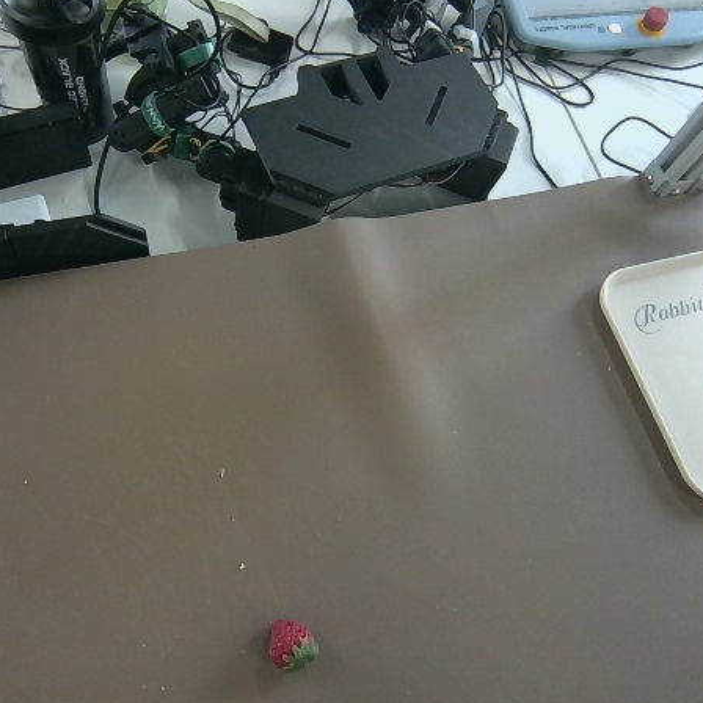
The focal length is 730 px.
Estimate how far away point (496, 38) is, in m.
0.918
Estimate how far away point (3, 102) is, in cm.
81.3
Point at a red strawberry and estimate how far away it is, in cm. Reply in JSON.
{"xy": [292, 644], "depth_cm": 49.4}
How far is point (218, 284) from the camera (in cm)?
63.2
